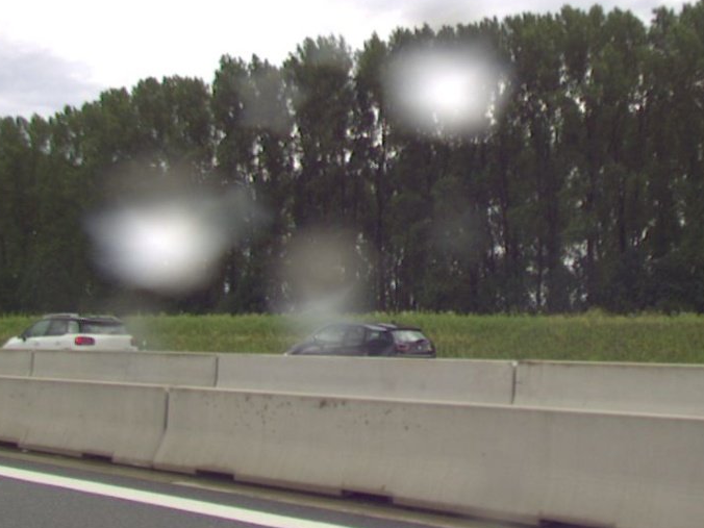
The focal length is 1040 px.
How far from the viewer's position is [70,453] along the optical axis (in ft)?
38.1

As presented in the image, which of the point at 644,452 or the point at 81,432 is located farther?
the point at 81,432

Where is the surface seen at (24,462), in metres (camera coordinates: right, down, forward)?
(-3.78, 2.25, 12.17)

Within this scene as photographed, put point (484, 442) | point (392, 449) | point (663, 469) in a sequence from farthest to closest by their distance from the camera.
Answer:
1. point (392, 449)
2. point (484, 442)
3. point (663, 469)

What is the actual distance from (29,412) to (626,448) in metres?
7.98

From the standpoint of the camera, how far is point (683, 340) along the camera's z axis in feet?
156

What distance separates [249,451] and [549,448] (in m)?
3.27

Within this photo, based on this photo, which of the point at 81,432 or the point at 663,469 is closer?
the point at 663,469

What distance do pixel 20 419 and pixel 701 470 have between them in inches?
345

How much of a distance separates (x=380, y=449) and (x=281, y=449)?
4.04ft

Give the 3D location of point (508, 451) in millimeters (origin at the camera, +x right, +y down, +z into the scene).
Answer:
(1162, 1341, 7563)

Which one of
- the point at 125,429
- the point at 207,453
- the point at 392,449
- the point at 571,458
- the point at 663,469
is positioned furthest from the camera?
the point at 125,429

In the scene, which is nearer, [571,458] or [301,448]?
[571,458]

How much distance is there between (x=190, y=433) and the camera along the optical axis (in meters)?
10.3

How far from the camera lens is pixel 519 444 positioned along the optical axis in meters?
7.51

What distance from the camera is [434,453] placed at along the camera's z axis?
26.5ft

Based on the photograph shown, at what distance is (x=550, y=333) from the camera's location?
176ft

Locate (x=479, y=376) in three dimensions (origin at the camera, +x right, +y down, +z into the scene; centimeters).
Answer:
(166, 141, 1335)

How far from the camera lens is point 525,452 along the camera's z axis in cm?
749

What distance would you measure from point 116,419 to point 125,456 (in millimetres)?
542

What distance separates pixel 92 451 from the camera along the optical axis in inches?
445

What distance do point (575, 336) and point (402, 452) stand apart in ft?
148

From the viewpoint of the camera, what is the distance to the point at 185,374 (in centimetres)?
1774
